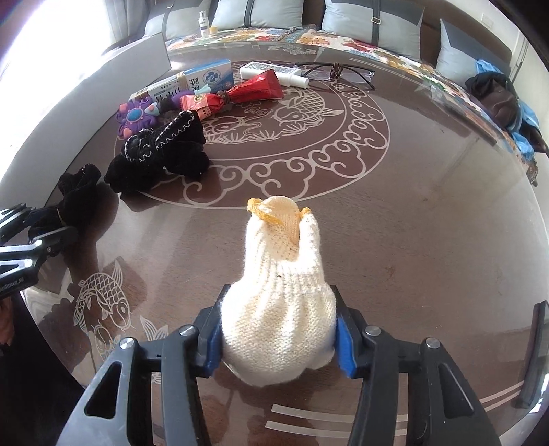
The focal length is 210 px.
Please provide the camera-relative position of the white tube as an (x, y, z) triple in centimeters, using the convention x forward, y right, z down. (22.6, 1.6, -20.9)
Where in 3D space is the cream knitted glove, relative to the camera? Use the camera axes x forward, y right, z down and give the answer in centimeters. (9.8, 0.2, 1.9)
